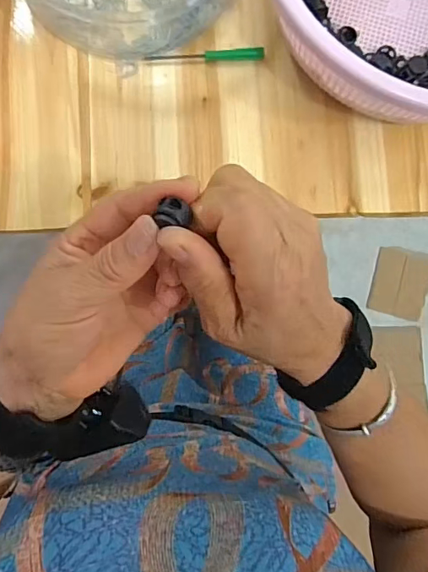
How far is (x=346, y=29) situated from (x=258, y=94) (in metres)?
0.089

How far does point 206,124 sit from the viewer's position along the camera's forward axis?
1.289ft

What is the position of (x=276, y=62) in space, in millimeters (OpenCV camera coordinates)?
(53, -189, 400)

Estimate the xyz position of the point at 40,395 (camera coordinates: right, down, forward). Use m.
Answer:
(-0.094, 0.059, 0.257)

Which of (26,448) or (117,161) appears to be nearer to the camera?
(26,448)

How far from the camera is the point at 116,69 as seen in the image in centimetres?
39.4

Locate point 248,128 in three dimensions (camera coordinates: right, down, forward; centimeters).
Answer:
(2.9, -13.0, 39.3)

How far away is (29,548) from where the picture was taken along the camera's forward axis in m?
0.239

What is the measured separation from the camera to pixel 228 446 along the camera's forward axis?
0.425 m

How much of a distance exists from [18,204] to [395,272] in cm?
104.3

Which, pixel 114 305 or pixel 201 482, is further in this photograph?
pixel 201 482

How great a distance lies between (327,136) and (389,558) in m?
0.330

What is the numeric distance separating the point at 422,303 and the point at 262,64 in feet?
3.235

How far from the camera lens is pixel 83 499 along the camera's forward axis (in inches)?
10.54

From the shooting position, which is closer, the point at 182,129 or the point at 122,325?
the point at 122,325

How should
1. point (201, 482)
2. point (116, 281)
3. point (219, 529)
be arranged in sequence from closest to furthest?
point (116, 281) < point (219, 529) < point (201, 482)

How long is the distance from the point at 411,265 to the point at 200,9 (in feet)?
3.243

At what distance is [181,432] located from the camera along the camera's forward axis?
44.4 cm

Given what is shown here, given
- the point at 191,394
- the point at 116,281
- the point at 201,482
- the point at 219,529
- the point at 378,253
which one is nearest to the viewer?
the point at 116,281

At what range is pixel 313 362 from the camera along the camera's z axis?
256 millimetres

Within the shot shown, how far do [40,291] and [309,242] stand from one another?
131 millimetres

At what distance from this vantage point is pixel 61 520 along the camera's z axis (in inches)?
9.99

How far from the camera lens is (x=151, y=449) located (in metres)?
0.402
